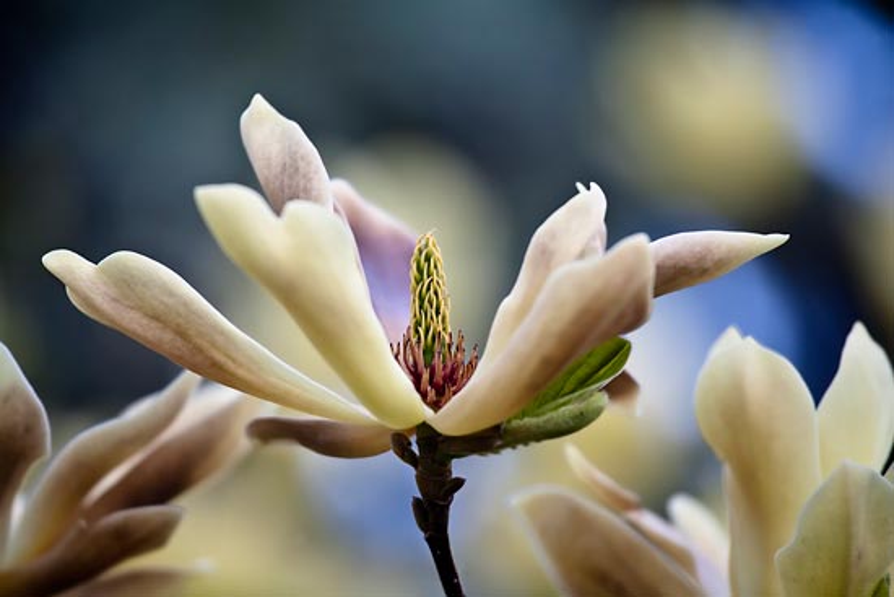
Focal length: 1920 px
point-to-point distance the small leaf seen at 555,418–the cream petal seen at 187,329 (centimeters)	6.2
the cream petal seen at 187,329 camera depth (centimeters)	31.8
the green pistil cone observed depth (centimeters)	37.2
